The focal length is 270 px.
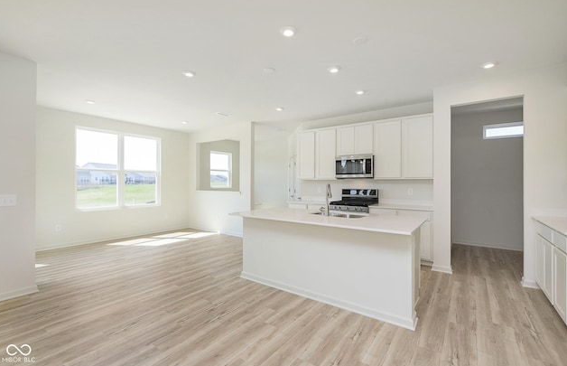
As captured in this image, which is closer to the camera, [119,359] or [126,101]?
[119,359]

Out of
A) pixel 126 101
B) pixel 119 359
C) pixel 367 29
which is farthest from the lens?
pixel 126 101

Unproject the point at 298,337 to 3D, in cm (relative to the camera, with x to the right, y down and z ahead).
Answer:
(12, 129, 223)

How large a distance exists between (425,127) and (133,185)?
6.22m

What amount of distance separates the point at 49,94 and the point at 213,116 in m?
2.60

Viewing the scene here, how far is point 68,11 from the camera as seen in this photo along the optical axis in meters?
2.16

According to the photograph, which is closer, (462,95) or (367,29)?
(367,29)

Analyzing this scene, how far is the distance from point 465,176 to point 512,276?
2.39 metres

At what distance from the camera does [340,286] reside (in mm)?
2810

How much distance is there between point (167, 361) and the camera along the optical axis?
75.6 inches

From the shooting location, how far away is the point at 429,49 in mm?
2750

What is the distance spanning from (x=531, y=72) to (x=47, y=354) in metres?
5.58

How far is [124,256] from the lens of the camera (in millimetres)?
4600

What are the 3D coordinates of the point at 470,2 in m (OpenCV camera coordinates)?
(1.42, -1.36, 2.03)

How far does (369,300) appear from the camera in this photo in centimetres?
263

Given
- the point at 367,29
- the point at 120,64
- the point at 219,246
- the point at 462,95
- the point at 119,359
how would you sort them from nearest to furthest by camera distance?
the point at 119,359
the point at 367,29
the point at 120,64
the point at 462,95
the point at 219,246

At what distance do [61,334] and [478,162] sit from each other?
6.76m

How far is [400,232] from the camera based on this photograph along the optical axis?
2.16 metres

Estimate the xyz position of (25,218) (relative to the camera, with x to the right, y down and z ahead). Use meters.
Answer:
(-2.93, 0.40, 3.04)

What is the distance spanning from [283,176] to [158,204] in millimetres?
3757

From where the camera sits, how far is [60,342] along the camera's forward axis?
215cm

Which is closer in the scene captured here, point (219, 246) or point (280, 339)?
point (280, 339)

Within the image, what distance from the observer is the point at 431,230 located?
4050mm
